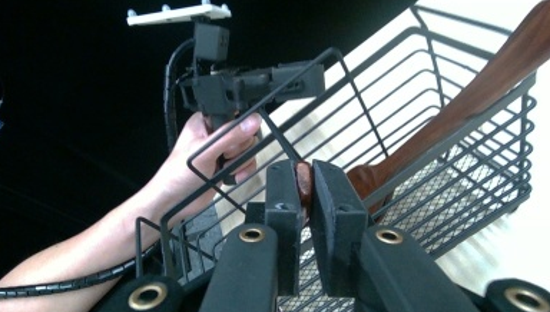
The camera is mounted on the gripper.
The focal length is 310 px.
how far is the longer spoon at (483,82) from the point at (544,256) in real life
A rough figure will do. 14cm
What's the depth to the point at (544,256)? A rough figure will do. 19cm
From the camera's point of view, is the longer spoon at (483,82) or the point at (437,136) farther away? the point at (437,136)
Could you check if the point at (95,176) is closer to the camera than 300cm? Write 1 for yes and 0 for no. 1
